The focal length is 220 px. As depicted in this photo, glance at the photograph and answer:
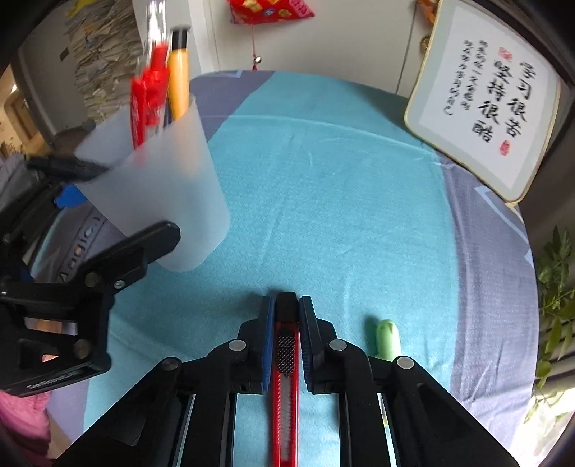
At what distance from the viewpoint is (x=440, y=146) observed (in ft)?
0.648

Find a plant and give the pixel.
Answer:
[553,287]

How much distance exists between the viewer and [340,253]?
14.5 cm

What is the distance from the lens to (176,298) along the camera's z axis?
0.130 m

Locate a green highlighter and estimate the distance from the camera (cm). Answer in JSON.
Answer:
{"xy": [387, 340], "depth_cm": 10.6}

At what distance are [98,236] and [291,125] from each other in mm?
226

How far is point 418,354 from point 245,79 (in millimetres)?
422

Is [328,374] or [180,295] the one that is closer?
[328,374]

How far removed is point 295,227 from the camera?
0.505 feet

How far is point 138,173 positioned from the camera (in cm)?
6.6

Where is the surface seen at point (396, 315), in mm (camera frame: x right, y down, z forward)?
(71, 45, 124)

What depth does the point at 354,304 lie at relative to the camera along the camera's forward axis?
129 millimetres

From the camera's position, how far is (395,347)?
0.103 metres

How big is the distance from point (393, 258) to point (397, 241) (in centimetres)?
1.4

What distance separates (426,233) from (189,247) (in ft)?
0.564

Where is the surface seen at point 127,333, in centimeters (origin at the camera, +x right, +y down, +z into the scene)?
(-11.0, 6.1, 11.6)

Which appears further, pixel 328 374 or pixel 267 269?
pixel 267 269

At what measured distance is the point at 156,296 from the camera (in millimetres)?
130

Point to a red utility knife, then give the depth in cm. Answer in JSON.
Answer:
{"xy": [285, 374], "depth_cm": 10.6}

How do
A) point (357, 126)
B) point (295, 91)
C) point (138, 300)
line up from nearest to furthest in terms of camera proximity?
point (138, 300) → point (357, 126) → point (295, 91)
